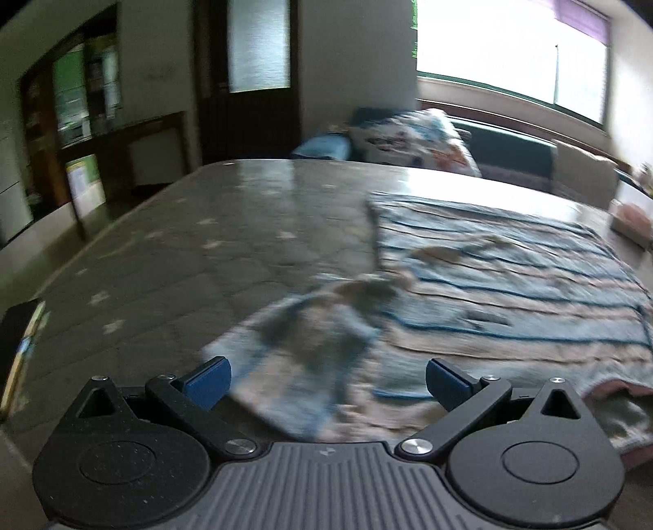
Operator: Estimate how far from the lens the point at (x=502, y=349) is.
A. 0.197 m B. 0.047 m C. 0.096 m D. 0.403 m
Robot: A
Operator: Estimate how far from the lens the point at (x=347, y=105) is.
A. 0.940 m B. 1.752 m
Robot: B
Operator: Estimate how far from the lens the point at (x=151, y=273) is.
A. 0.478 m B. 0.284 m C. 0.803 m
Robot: B
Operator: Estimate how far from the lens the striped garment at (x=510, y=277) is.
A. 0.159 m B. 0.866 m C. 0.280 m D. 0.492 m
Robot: C
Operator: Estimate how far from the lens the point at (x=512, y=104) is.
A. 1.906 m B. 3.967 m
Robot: A
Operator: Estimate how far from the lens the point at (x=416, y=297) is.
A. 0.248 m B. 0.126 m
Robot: A
